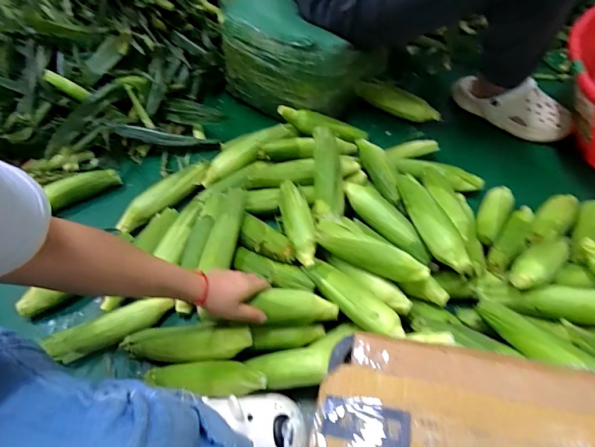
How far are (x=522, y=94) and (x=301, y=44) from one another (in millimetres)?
551

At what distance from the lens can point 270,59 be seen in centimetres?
87.9

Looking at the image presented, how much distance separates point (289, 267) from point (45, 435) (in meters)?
0.49

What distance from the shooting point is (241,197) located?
2.439 ft

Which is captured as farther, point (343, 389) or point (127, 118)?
point (127, 118)

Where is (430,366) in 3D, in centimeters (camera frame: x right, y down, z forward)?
(13.9, 14.9, 41.5)

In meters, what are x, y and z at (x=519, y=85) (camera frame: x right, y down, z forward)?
(0.523, -0.325, 0.940)

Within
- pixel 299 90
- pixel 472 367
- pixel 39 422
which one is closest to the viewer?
pixel 39 422

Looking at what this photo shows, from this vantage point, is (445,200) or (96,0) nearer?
(445,200)

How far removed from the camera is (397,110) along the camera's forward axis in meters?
1.02

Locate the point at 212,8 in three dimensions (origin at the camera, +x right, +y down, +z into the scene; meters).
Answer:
(-0.226, -0.573, 1.066)

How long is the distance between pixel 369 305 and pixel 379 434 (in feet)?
0.90

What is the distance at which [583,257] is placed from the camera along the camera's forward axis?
2.429 ft

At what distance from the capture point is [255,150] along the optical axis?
2.833 ft

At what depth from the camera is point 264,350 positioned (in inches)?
25.84

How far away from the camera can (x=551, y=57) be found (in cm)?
118.0

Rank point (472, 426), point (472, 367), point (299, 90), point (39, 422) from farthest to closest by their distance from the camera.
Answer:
point (299, 90) > point (472, 367) > point (472, 426) > point (39, 422)

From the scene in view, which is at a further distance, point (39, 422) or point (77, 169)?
point (77, 169)

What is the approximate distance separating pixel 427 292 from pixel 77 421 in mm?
552

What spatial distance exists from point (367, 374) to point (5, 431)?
29.7 cm

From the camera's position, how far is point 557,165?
3.286ft

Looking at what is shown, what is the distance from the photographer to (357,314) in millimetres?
641

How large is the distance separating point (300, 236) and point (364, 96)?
488mm
